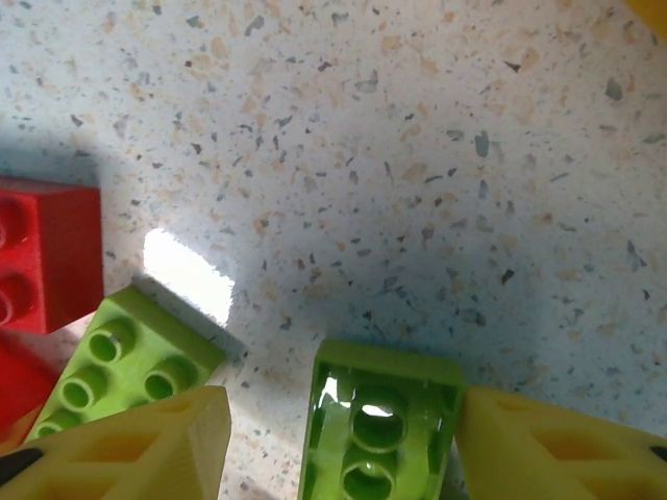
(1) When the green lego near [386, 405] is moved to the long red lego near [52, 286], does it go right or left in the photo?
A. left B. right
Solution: A.
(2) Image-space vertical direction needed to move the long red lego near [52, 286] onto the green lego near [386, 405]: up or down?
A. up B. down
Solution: B.
